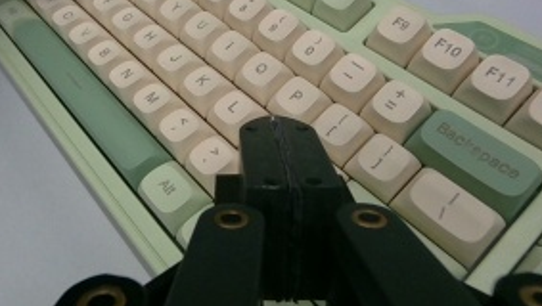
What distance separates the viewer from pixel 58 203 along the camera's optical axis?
6.87 inches

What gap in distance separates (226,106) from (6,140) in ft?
0.396

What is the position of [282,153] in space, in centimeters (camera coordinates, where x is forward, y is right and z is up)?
(9.0, 0.2, 0.0)

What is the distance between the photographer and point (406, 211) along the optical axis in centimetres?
13.0

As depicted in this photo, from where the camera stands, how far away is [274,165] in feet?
0.279

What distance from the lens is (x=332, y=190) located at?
0.078 metres

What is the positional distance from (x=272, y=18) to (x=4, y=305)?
154 mm

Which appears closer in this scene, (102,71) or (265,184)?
(265,184)

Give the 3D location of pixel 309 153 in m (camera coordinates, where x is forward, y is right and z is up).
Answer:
(0.090, 0.008, 0.000)

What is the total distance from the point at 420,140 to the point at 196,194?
0.075 m

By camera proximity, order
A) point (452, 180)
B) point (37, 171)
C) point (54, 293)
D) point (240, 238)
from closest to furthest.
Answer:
point (240, 238) → point (452, 180) → point (54, 293) → point (37, 171)

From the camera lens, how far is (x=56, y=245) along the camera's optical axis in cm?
16.5

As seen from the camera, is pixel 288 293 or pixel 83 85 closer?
pixel 288 293

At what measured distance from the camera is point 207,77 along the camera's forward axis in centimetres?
16.2

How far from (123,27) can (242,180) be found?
0.430 feet

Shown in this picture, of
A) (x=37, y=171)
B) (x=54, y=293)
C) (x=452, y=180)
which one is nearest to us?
(x=452, y=180)

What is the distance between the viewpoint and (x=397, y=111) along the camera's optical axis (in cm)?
14.1

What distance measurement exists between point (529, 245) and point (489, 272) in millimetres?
14

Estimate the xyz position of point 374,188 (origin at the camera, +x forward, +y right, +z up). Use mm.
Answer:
(135, 32, -11)

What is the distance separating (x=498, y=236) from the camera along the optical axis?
0.127 m

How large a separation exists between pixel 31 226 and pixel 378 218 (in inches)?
6.12

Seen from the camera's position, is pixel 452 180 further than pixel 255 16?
No

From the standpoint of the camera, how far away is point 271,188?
77 mm
